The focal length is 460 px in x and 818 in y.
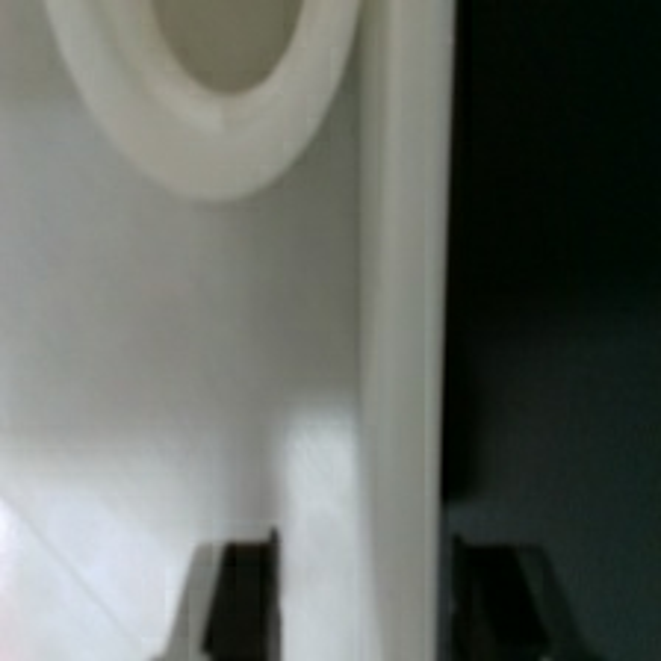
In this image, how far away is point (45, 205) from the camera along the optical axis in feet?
0.258

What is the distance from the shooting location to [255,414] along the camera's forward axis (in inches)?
3.50

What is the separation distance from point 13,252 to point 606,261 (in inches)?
4.22

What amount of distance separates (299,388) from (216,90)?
0.033m

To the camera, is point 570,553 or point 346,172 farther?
point 570,553

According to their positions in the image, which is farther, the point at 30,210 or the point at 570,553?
the point at 570,553

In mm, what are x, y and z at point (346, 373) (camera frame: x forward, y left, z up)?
(89, -2, -5)

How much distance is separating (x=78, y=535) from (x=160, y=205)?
0.134ft

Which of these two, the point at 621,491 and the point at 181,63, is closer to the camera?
the point at 181,63

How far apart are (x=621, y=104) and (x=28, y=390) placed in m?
0.111

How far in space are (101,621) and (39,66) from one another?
0.060 meters

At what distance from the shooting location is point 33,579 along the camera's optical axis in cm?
9.1

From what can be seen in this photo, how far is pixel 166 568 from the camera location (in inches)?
3.67

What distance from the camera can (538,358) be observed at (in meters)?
0.092

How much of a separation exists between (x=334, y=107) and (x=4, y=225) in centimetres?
5.7

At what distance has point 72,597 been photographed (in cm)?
9.2

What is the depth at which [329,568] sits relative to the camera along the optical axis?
0.096m

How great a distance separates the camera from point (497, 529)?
98mm

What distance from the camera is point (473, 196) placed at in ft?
0.279

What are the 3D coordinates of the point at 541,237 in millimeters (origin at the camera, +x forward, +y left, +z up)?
(87, -39, 9)

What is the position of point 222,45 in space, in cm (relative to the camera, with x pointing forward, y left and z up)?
(7.6, 1.8, 2.6)
